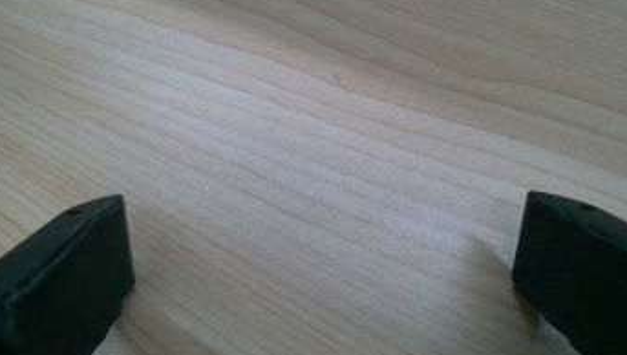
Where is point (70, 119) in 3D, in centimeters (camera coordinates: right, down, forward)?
(-7.2, -1.7, 11.2)

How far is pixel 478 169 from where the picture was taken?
0.372 ft

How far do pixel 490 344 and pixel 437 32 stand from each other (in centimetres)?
9.8

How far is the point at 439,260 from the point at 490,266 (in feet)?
0.041

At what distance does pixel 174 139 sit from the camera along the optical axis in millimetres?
112

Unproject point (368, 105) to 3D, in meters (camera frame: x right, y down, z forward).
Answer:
(0.016, -0.022, 0.121)

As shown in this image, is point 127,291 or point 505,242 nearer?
point 127,291

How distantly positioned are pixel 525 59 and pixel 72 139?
14.3 centimetres

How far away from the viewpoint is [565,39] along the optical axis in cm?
13.9

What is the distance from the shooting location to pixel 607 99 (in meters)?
0.128

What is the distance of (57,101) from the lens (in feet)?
0.377

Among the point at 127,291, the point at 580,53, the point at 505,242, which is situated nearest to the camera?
the point at 127,291

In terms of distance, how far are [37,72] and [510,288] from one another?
14.9 cm

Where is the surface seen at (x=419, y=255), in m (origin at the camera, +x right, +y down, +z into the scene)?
(0.026, 0.019, 0.101)

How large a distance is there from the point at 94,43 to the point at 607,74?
167 mm

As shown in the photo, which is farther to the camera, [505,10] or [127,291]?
[505,10]

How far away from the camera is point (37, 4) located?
13.3 cm

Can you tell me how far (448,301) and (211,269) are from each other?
0.057m

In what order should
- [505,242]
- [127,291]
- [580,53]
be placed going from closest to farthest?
[127,291] < [505,242] < [580,53]

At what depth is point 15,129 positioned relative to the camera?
0.110m

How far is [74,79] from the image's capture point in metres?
0.119

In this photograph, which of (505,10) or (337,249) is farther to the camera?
(505,10)

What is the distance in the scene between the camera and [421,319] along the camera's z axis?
0.309 feet
